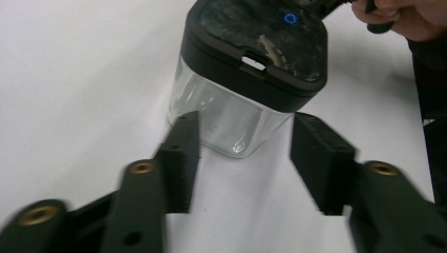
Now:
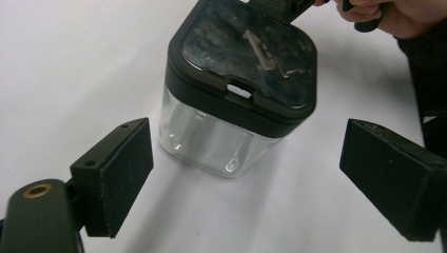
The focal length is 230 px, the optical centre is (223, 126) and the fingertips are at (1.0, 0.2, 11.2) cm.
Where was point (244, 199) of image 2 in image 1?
[250, 179]
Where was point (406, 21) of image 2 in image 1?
[422, 25]
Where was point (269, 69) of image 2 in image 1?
[283, 45]
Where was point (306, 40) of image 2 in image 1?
[317, 22]
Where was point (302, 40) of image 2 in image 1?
[313, 21]
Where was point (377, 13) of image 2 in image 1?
[396, 15]
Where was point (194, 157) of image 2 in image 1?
[203, 137]
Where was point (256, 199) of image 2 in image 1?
[262, 180]
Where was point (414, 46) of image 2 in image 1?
[427, 49]
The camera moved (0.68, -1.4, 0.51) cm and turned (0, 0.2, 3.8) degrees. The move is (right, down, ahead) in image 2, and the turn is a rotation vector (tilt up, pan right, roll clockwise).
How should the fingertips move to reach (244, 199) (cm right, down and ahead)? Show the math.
In image 1: (250, 179)
Lens distortion: small
Without the rotation = (250, 179) rotated by (0, -0.2, -3.8) degrees = (253, 177)
Shift in y = 177 - 199 = -22 px
Pixels from centre = 177 - 126 = 51 px
Depth = (focal length * move down - pixels from centre * move ahead) / shift = (230 * (-1.4) - 51 * 0.51) / (-22) = (-322 - 26.01) / (-22) = -348.01 / (-22) = 15.8 cm
Right of the camera = (x - centre x) * depth / focal length = (244 - 223) * 15.8 / 230 = 1.4 cm
Down from the camera = (y - centre y) * depth / focal length = (199 - 126) * 15.8 / 230 = 5.0 cm
Offset = (right, down, depth) - fingertips = (1.4, 5.0, 15.8) - (1.0, 0.2, 11.2) = (0.4, 4.8, 4.6) cm
If I closed now, would that point be between the fingertips? no
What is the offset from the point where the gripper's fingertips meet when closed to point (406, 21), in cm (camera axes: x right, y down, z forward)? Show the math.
In image 1: (422, 25)
Lens distortion: small
Without the rotation = (422, 25) rotated by (0, -0.2, -3.8) degrees = (414, 12)
Shift in y = 12 - 21 = -9 px, too small to triangulate
Depth by eye ~ 22.2 cm
Right of the camera ~ 17.9 cm
Down from the camera ~ -10.3 cm
Offset = (right, down, depth) - fingertips = (17.9, -10.3, 22.2) - (1.0, 0.2, 11.2) = (16.9, -10.5, 11.0) cm
If I closed now, would that point be between the fingertips? no
